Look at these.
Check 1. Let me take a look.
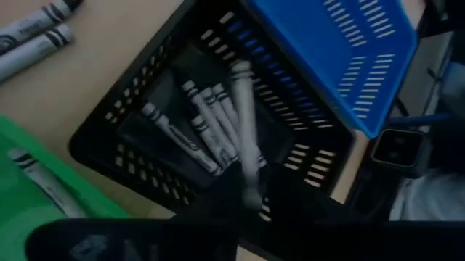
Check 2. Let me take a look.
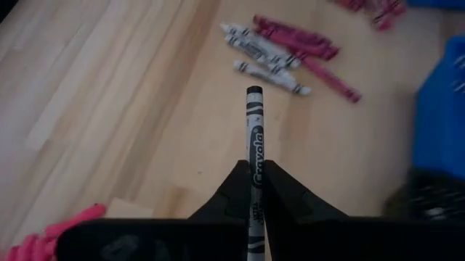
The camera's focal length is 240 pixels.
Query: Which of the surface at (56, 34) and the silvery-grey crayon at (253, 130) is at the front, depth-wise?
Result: silvery-grey crayon at (253, 130)
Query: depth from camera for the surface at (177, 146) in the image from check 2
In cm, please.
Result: 22.7
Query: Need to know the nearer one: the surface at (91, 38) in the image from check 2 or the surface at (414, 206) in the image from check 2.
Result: surface at (414, 206) in the image from check 2
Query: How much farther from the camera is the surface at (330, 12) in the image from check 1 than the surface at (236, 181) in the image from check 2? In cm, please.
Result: 14.7
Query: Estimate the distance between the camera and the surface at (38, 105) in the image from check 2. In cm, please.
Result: 25.4
